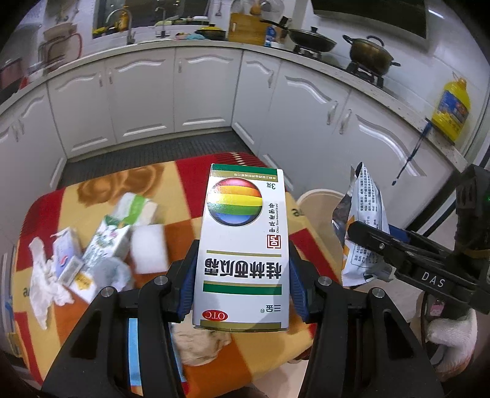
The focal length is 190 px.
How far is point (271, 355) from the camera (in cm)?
16.8
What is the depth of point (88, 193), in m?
0.277
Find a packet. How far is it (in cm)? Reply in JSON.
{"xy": [242, 271], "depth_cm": 9.5}
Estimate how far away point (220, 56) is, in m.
1.002
